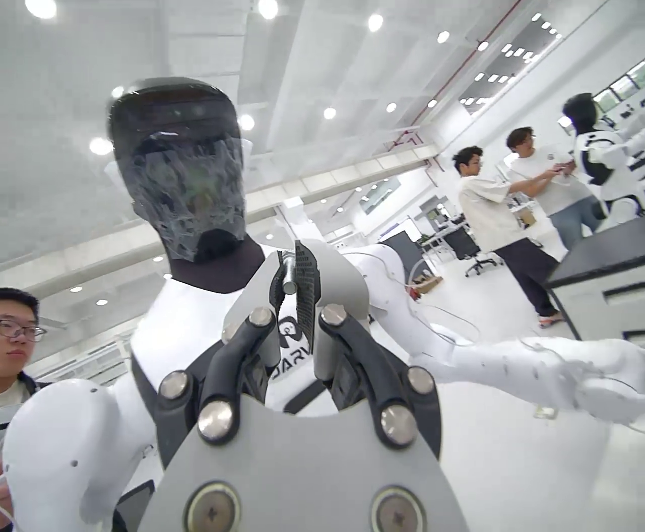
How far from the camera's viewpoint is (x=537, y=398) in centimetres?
35.0

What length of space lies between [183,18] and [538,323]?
452.7 cm

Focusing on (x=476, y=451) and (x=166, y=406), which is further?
(x=476, y=451)

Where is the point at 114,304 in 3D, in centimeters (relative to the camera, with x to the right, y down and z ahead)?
(-388.6, 92.0, 481.6)

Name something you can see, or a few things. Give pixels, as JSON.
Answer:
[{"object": "bolt", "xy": [288, 275]}]

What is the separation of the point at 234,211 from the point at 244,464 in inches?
12.30

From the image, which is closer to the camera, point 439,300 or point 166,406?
point 166,406

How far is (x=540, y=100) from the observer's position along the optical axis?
13.675 feet

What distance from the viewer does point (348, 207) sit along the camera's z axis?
6821mm

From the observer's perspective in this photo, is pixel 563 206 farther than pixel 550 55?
No

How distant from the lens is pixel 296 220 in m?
4.861

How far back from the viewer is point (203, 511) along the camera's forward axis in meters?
0.044

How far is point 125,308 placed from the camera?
16.080 feet

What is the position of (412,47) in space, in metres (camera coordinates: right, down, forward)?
(1.746, -3.513, 3.776)

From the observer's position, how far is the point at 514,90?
14.650ft

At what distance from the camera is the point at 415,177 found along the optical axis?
20.192 ft

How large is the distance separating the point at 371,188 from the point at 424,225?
174.8cm

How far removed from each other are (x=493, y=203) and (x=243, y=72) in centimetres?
325.3
